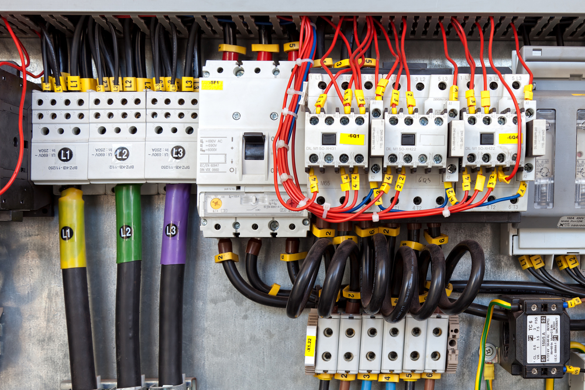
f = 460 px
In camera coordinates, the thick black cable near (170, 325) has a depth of 51.7 centimeters.
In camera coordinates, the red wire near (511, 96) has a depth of 44.6 centimeters.
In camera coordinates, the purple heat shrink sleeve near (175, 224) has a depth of 52.8 centimeters.
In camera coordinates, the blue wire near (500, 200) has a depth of 45.6 centimeters.
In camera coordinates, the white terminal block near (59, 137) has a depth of 51.6 centimeters.
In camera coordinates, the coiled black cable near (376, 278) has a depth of 43.1 centimeters.
